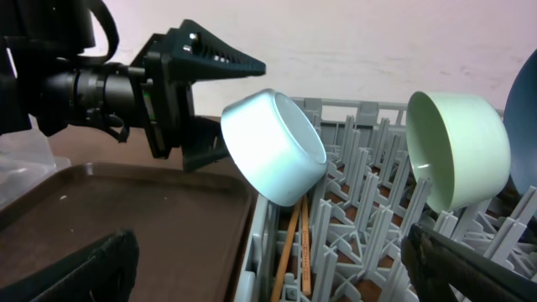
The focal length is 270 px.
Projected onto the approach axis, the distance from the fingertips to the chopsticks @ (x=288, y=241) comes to 16cm.
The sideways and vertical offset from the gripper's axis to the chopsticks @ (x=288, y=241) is 2cm right and 14cm down.
